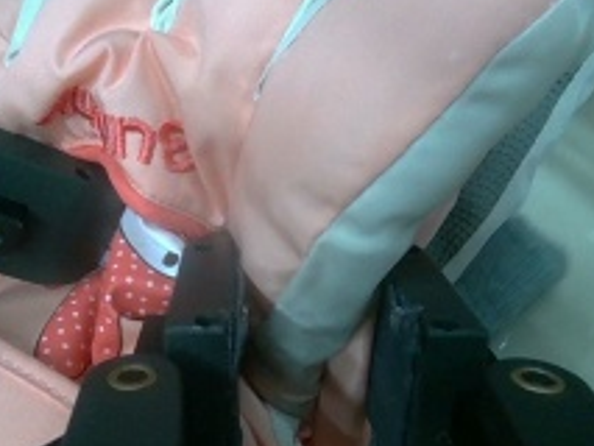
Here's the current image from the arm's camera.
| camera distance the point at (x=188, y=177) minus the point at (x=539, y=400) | 21 millimeters. |
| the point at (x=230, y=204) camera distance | 89 millimeters. |
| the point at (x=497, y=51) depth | 72 millimeters. |
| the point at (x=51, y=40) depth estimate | 86 millimeters. |
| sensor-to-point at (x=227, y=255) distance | 86 millimeters. |
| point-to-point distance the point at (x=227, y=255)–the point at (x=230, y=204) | 8 millimeters. |
